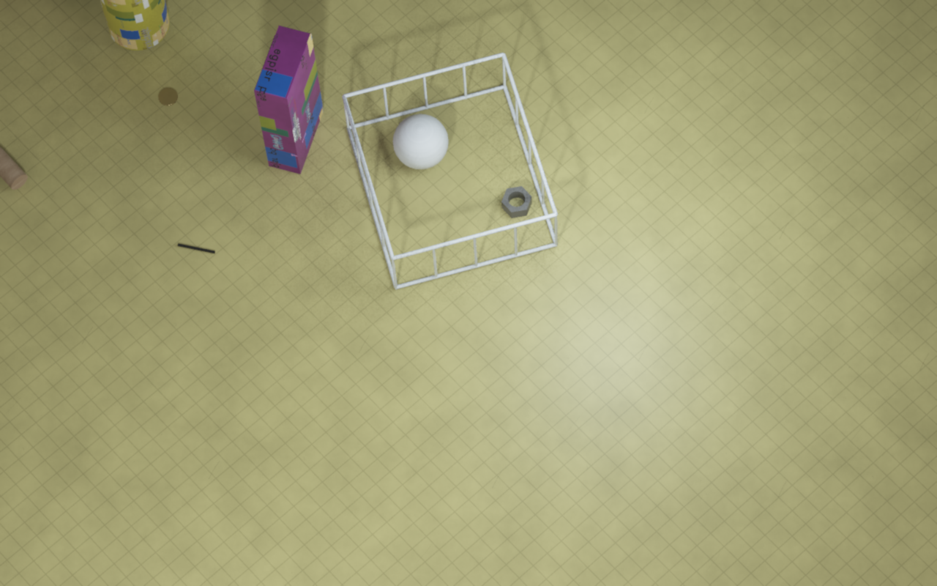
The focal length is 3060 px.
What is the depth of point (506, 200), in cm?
366.4
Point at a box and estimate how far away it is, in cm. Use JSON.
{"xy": [289, 99], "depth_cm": 353.9}
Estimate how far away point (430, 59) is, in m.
3.765
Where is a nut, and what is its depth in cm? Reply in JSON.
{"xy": [516, 209], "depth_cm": 365.8}
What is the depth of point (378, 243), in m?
3.664
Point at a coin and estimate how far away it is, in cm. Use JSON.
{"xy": [168, 97], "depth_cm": 375.2}
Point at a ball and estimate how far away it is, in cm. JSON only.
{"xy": [420, 141], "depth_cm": 364.8}
